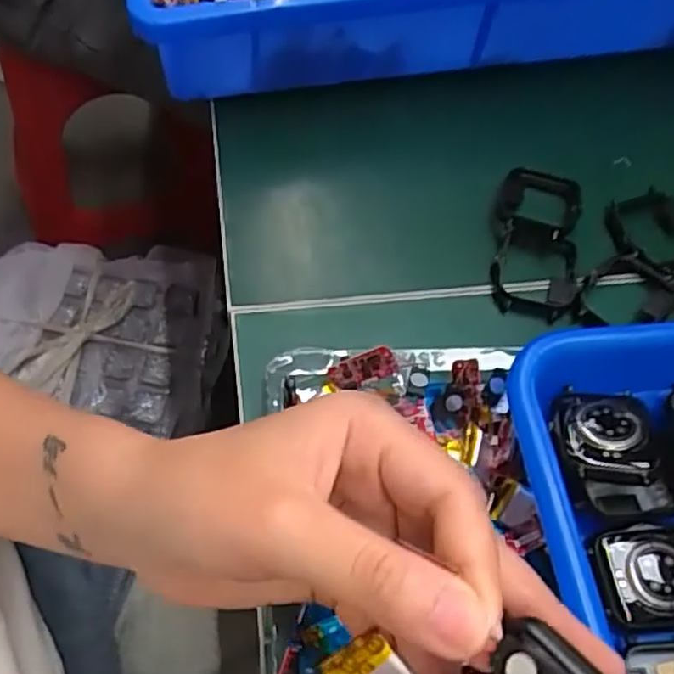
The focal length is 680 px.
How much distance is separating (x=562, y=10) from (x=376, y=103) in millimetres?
105

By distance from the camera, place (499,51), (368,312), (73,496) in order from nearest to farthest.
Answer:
(73,496)
(368,312)
(499,51)

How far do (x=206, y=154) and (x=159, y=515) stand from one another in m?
1.468

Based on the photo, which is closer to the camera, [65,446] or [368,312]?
[65,446]

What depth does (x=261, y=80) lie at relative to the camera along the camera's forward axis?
399 mm

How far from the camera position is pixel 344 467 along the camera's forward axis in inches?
7.45

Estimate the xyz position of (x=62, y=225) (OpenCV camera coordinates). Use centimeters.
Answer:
(-51.3, -20.2, 122.6)

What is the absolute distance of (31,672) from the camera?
0.318 m

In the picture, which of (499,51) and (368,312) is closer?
(368,312)

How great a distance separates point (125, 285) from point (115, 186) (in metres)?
0.757

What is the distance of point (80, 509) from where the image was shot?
216mm

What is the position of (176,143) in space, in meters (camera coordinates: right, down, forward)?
(-0.370, -0.428, 1.541)

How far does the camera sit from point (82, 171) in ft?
5.370

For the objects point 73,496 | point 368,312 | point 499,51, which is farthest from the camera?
point 499,51

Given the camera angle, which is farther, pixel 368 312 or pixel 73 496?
pixel 368 312

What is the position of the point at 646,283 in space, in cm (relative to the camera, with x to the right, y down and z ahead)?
(14.4, -2.3, 35.1)

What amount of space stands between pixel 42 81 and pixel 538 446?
3.171ft

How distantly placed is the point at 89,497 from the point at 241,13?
255mm

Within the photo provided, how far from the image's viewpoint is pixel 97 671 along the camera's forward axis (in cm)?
34.3

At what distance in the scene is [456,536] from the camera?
16.7 cm

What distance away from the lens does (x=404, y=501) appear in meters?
0.181

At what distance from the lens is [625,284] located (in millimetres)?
351

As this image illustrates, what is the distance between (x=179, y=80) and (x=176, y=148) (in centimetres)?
122.7
